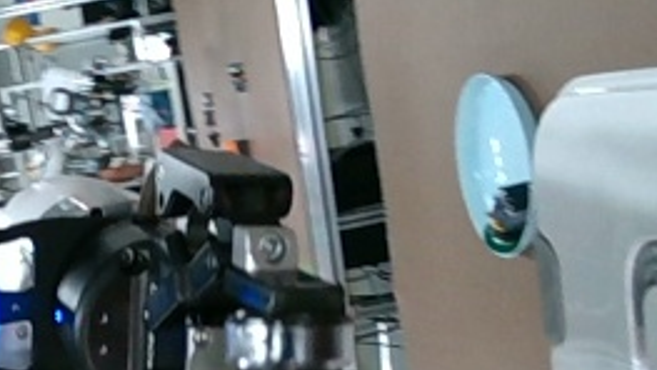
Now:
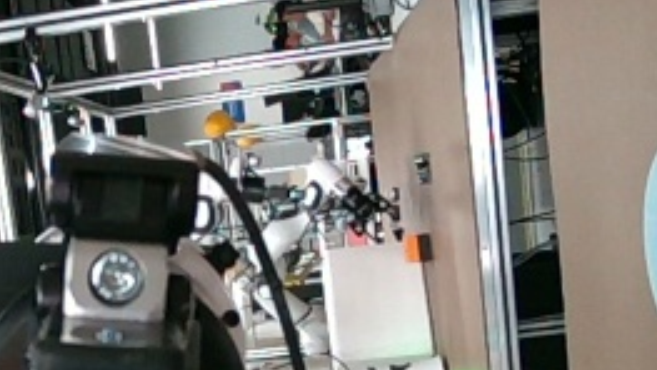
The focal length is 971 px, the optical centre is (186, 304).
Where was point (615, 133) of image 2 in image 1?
[425, 62]
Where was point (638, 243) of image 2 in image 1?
[449, 159]
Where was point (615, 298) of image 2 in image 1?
[431, 205]
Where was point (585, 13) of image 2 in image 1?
out of view
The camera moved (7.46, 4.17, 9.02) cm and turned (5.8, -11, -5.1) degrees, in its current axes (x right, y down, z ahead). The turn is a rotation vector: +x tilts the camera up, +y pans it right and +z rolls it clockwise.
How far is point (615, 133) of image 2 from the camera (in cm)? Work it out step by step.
Same point in image 1: (425, 62)
Lens distortion: small
Without the rotation = (425, 62) rotated by (-5.8, 11, 5.1) degrees = (646, 183)
Shift in y = 183 − 133 = 50 px
Pixels from centre = 183 − 304 = -121 px
Depth = (focal length × move down − pixels from centre × move ahead) / shift = (971 × 4.17 − (-121) × 9.02) / 50 = (4049.07 − (-1091.42)) / 50 = 5140.49 / 50 = 102.8 cm
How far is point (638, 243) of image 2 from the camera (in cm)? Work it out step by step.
Same point in image 1: (449, 159)
Lens distortion: small
Without the rotation = (449, 159) rotated by (-5.8, 11, 5.1) degrees = (668, 285)
Shift in y = 285 − 243 = 42 px
Pixels from centre = 285 − 304 = -19 px
Depth = (focal length × move down − pixels from centre × move ahead) / shift = (971 × 4.17 − (-19) × 9.02) / 42 = (4049.07 − (-171.38)) / 42 = 4220.45 / 42 = 100.5 cm
